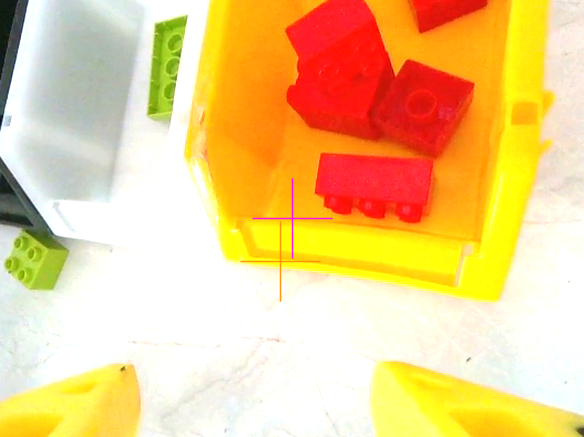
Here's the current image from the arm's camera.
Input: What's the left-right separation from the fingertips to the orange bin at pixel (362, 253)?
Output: 0.046 m to the right
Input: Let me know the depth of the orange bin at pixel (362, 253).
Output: 0.178 m
